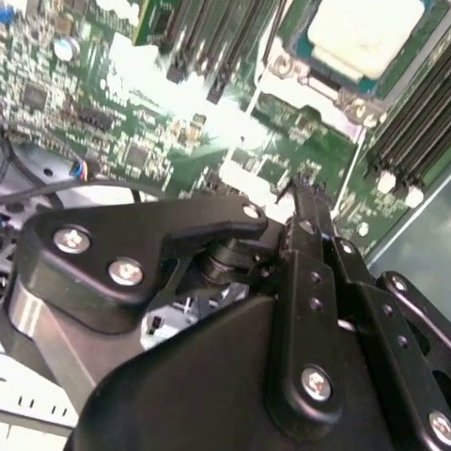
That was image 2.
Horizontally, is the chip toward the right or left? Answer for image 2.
left
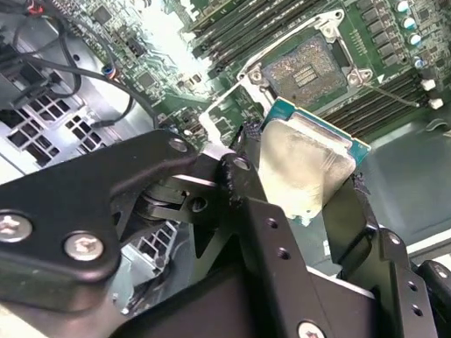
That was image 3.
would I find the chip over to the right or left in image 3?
right
